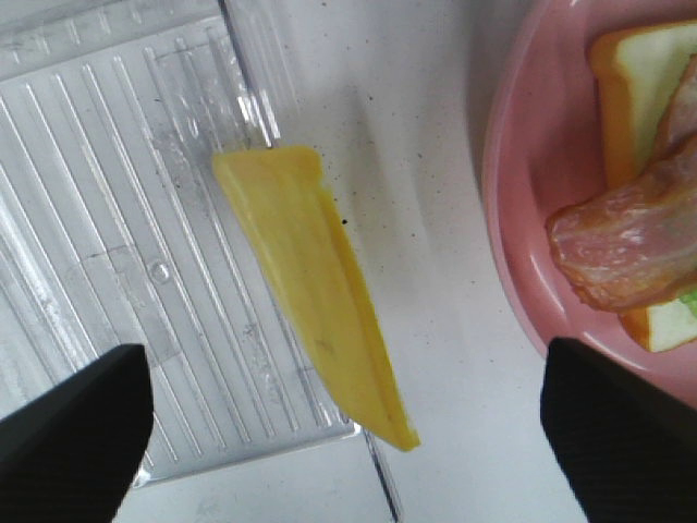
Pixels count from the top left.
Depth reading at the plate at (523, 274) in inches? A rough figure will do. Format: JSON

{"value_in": 7}

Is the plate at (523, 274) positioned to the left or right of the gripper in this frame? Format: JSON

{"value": "right"}

